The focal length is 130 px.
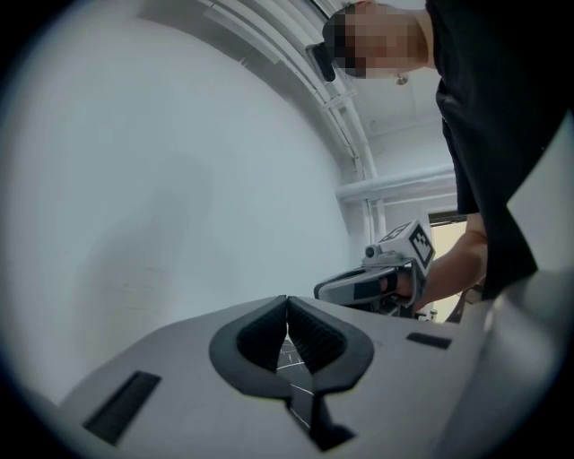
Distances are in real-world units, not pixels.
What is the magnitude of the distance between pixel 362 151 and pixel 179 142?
2.130 metres

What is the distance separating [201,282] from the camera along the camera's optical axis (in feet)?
1.645

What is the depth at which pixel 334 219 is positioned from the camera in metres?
1.616

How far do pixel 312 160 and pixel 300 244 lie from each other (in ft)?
3.031

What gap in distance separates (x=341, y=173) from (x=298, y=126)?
1.133 m

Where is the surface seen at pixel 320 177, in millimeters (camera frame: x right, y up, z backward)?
(372, 604, -1430)

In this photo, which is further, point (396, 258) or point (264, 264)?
point (264, 264)

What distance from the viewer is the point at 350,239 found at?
1.986 meters

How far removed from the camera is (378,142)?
1.692 meters

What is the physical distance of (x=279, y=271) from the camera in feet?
2.797

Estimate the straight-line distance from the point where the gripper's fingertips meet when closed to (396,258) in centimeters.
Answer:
16.2

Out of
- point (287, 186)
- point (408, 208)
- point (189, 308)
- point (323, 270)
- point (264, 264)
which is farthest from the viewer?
point (408, 208)

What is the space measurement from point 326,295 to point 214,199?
620 mm

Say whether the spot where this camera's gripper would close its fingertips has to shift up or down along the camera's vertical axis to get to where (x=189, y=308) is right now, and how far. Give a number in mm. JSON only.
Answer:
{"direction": "down", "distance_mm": 272}

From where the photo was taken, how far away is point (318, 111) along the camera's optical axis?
1547 mm

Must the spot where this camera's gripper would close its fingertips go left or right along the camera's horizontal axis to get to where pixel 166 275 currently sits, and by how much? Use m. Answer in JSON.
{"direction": "left", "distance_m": 0.470}

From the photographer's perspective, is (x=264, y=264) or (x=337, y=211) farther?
(x=337, y=211)

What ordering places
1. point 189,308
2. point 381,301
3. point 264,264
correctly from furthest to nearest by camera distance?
point 264,264 > point 189,308 > point 381,301

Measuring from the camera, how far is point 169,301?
389 millimetres

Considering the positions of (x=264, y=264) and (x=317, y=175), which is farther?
(x=317, y=175)

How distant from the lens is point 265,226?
804mm

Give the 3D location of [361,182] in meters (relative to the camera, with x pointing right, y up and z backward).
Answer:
(0.935, 0.610, -1.520)

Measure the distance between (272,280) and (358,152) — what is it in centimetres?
212.7

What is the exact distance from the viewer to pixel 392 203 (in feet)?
5.361

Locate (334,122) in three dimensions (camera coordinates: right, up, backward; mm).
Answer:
(577, 1320, -1331)

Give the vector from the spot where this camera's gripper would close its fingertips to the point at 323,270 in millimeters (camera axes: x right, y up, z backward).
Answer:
(351, -342, -1188)

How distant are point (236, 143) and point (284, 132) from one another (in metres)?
0.560
